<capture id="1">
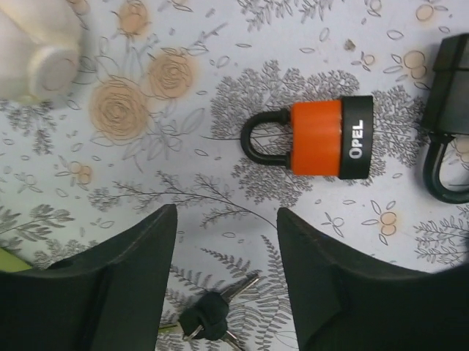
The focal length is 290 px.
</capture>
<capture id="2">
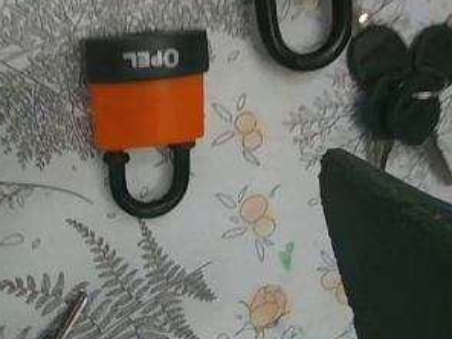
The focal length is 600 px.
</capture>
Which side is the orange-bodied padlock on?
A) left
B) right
A) left
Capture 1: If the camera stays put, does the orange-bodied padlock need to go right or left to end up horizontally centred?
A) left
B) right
A) left
